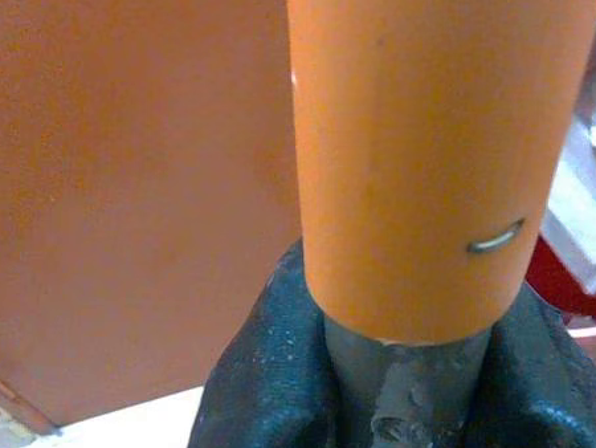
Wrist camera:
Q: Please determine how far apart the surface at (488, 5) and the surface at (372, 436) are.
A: That's roughly 0.053 metres.
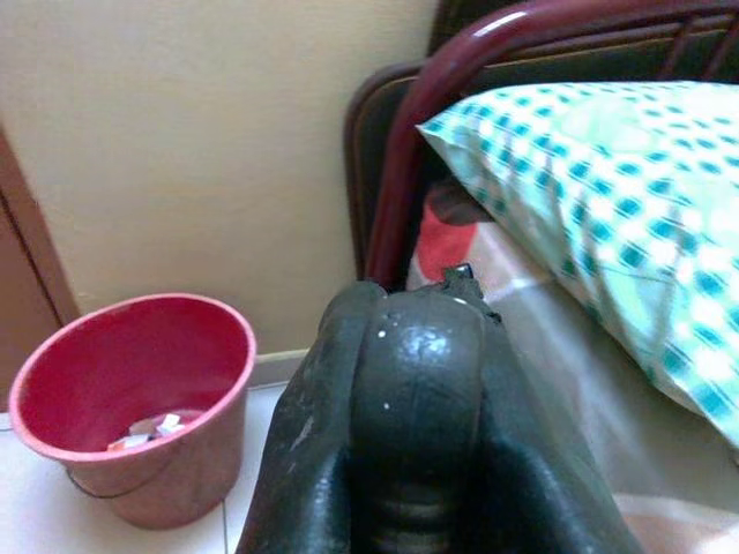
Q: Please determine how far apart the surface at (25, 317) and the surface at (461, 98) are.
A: That's roughly 0.708 metres.
